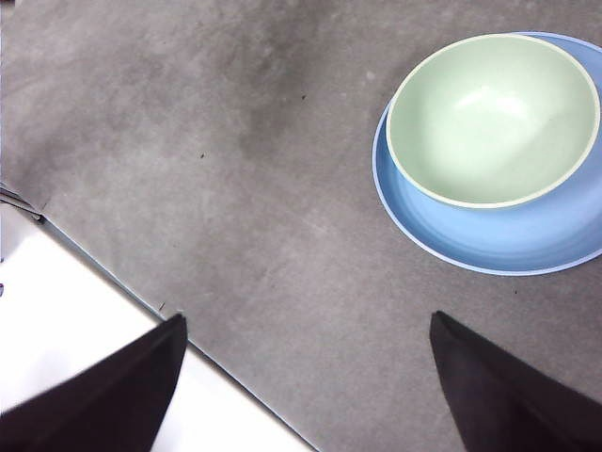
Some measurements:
Would the blue plate at 548,234 have to move leftward in the picture to reach its centre?
(a) no
(b) yes
(b)
Was the camera aimed too far right to have the green bowl at 494,118 centred?
(a) no
(b) yes
(a)
